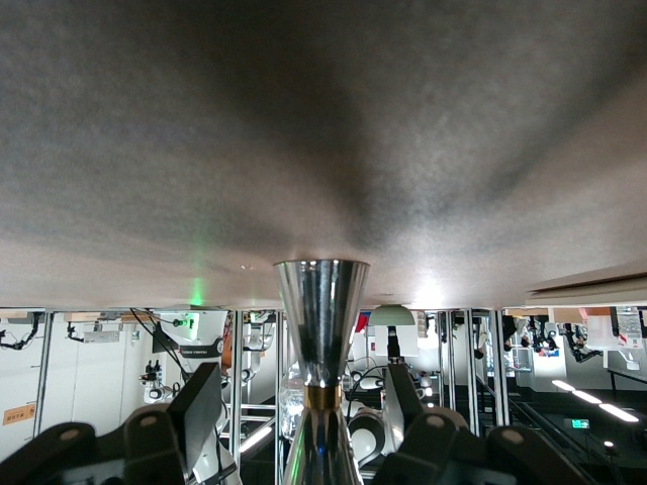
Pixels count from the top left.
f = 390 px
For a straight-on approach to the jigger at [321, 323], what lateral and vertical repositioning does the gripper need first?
Right 0.9 cm, then up 3.4 cm.
